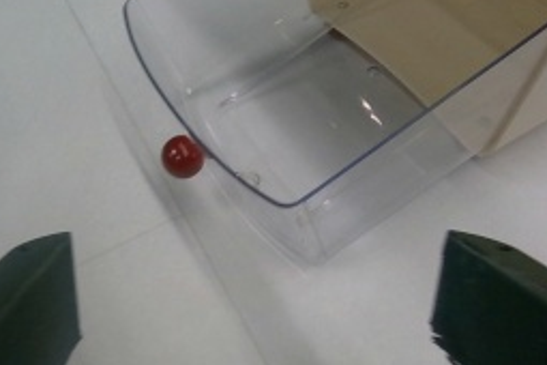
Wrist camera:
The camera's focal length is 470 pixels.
**Question:** Hey, how wide's the red knob, in cm? Return JSON.
**Answer:** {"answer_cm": 1.7}

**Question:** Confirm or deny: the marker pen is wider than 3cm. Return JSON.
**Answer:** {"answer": null}

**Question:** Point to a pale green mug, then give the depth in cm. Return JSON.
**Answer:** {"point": null, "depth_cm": null}

